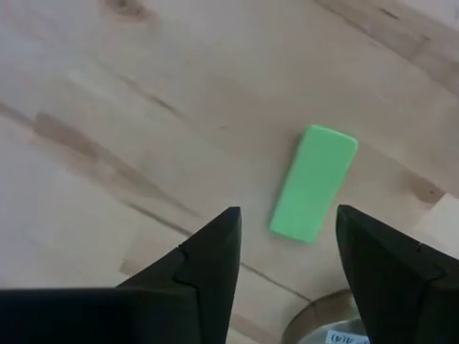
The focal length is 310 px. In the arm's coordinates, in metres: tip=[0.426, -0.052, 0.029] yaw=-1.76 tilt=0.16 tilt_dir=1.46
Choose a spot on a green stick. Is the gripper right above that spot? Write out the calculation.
Green stick: pixel (314, 183)
Going straight down, the gripper lands at: (300, 191)
Error right in the image ≈ 0.006 m
Error up in the image ≈ 0.003 m
Image right, in the arm's axes = (cos(yaw), sin(yaw)) = (cos(-1.76), sin(-1.76)) = (-0.188, -0.982)
Image up, in the arm's axes = (-sin(yaw), cos(yaw)) = (0.982, -0.188)
Move = error right · image right + error up · image up = 0.006 · (-0.188, -0.982) + 0.003 · (0.982, -0.188) = (0.002, -0.006) m
Goal = tip + move = (0.426, -0.052) + (0.002, -0.006) = (0.428, -0.058) m
Length of the move = √(0.002² + (-0.006)²) = 0.006 m
Lined up (within 0.02 m)? 0.006 < 0.02, so yes
